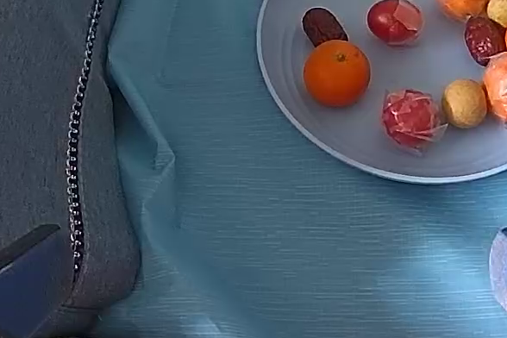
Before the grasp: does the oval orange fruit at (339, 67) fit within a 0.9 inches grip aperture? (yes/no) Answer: no
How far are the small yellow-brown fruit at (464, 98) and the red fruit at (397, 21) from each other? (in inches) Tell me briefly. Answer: Roughly 2.6 inches in a straight line.
